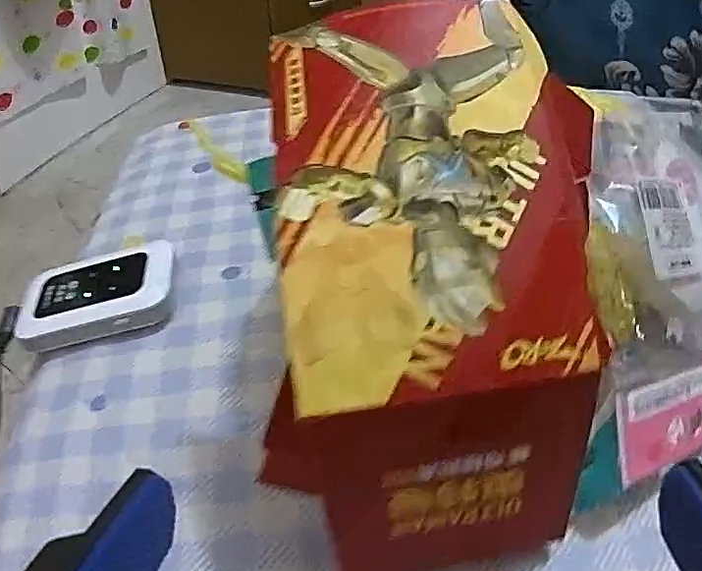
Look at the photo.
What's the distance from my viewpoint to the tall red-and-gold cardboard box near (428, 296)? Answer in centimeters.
~15.2 cm.
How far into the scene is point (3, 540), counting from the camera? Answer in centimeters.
~22.0 cm.
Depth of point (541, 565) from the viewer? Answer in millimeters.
~196 mm.
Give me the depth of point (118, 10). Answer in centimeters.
~142.6 cm.
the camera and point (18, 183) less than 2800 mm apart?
Yep.
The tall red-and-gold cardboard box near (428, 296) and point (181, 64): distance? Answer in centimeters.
~168.3 cm.
